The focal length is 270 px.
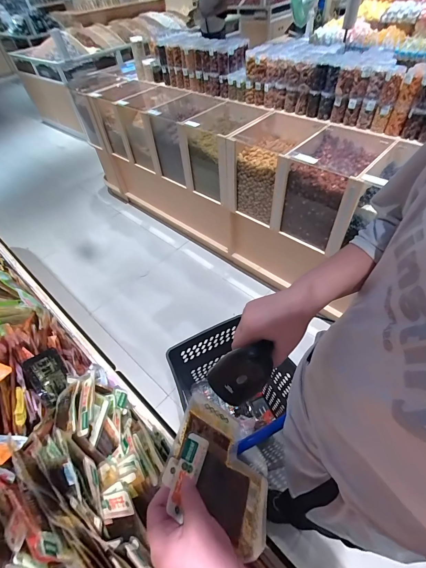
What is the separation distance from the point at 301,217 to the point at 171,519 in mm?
1315

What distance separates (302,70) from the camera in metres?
1.371

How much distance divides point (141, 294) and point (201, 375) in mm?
858

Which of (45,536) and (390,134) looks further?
(390,134)

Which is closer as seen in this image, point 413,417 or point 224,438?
point 413,417

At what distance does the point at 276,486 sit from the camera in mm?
1218

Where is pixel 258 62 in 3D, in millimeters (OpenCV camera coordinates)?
(246, -1191, 1479)

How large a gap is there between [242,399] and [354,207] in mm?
1066

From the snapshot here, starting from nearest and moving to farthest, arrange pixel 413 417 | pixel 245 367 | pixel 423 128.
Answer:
pixel 413 417 < pixel 245 367 < pixel 423 128

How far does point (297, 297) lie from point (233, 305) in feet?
5.181

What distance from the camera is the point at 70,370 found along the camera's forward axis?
61.7cm

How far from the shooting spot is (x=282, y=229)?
59.85 inches

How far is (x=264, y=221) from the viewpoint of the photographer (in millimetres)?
1581

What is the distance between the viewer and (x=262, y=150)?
1.536 meters

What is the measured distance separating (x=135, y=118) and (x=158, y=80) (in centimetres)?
36.6

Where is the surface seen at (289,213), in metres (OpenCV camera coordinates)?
(0.394, -0.360, 1.405)

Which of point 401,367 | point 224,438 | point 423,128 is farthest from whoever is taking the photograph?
point 423,128

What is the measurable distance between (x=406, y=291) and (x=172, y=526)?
343mm

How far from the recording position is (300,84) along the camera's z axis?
1400 mm

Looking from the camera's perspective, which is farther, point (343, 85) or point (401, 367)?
point (343, 85)

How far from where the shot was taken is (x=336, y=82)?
4.270 ft

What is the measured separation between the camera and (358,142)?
4.488ft

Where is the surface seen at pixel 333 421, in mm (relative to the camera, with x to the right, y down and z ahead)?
(154, 175, 350)
